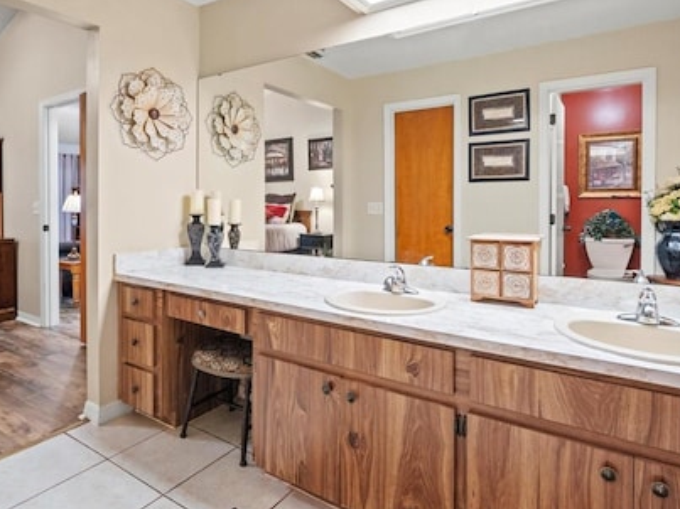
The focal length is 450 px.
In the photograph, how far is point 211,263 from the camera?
2.70 meters

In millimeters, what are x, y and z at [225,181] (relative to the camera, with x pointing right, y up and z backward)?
(-732, 478, -2780)

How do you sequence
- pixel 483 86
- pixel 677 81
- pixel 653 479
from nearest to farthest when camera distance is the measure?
pixel 653 479 → pixel 677 81 → pixel 483 86

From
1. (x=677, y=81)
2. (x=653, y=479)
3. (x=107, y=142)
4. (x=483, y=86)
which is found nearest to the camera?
(x=653, y=479)

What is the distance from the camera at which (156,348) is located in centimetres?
238

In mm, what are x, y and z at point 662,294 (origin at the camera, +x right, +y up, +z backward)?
(1113, -123, -1631)

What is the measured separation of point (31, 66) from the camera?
405cm

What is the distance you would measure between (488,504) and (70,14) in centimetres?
275

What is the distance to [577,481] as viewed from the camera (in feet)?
4.24

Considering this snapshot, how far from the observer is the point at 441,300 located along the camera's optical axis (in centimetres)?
181

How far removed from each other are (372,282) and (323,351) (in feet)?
2.07

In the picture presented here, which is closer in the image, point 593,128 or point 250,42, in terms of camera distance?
point 593,128

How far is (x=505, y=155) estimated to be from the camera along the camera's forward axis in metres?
1.88

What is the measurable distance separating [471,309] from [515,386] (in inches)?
15.1

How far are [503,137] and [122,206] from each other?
200 centimetres

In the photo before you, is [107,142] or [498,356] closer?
[498,356]

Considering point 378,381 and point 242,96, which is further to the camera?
point 242,96

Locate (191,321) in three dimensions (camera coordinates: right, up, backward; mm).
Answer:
(-719, -305, -2188)

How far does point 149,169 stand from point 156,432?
1435 millimetres

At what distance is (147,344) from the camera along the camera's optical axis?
7.89 feet

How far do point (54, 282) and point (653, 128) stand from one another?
15.5 feet

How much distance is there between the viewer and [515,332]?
1.41 meters

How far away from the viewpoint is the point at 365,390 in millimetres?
1637
